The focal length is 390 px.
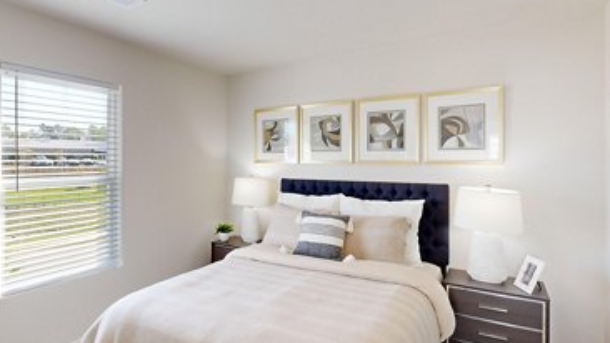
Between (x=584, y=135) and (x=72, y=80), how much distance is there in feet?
11.8

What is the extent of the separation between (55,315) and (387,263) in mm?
2427

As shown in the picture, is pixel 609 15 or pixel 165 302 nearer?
pixel 165 302

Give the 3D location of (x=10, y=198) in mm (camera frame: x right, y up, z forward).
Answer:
(-1965, -184, 2384)

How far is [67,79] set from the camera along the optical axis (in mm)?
2725

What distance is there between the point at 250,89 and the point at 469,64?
2081 millimetres

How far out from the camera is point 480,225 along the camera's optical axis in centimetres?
268

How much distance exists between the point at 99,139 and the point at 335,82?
2.12 m

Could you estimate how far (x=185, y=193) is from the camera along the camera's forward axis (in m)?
3.72

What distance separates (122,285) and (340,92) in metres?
2.57

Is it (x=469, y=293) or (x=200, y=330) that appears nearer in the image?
(x=200, y=330)

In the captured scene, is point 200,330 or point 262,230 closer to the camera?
point 200,330

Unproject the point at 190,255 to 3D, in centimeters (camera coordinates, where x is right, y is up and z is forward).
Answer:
(-118, -86, 377)

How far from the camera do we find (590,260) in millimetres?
2777

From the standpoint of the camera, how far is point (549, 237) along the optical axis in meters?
2.89

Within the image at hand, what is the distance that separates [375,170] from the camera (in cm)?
349

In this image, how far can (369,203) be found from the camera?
3157 millimetres

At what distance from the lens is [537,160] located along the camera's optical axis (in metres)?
2.95

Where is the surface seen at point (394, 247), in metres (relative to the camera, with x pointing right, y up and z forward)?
(0.62, -0.55, 2.81)

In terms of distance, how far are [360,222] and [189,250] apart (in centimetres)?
183

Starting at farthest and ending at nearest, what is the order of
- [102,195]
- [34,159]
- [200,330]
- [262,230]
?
[262,230] > [102,195] > [34,159] > [200,330]

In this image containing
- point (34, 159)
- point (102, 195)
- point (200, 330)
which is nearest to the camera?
point (200, 330)

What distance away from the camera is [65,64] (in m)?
2.72
